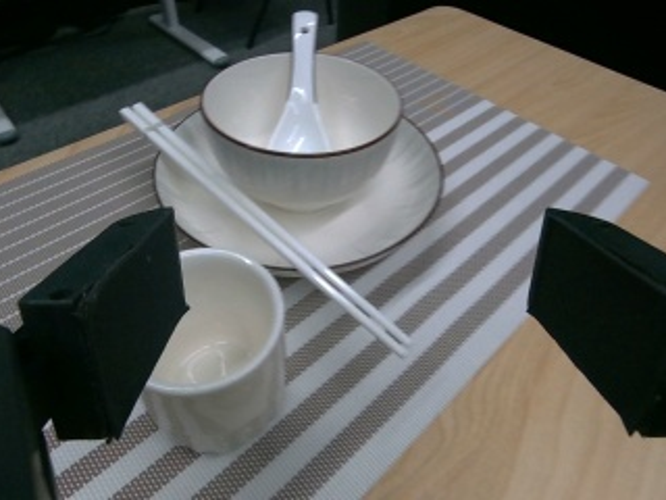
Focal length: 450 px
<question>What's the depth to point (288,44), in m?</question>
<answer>1.902 m</answer>
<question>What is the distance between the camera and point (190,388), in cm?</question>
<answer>15.1 cm</answer>
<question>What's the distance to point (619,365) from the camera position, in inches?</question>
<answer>3.1 in</answer>
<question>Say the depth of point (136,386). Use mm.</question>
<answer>80 mm</answer>
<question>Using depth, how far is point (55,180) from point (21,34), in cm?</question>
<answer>199.2 cm</answer>
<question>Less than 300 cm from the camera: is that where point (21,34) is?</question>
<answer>Yes</answer>
